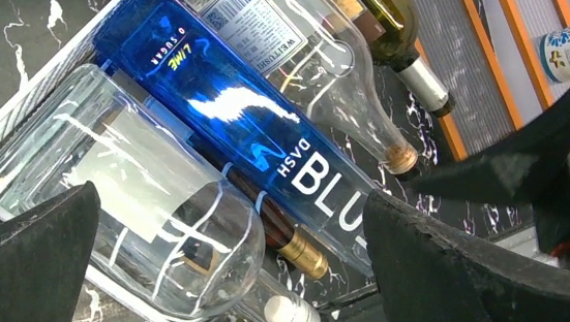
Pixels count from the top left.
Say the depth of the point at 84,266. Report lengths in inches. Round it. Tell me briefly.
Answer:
Somewhere near 5 inches.
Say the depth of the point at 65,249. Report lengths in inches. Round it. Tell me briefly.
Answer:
Somewhere near 5 inches.
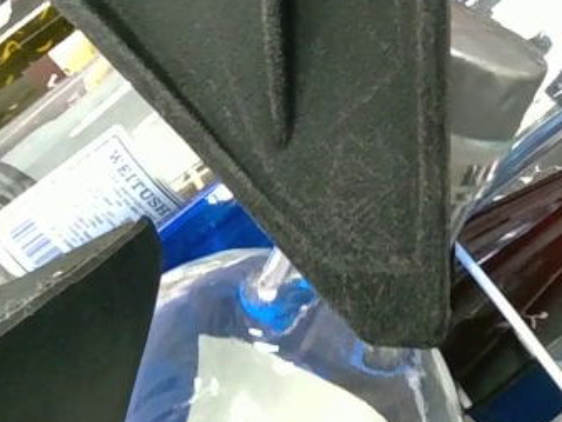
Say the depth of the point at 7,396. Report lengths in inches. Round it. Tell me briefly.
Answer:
Somewhere near 4 inches.
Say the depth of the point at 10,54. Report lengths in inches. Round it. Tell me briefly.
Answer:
Somewhere near 14 inches.
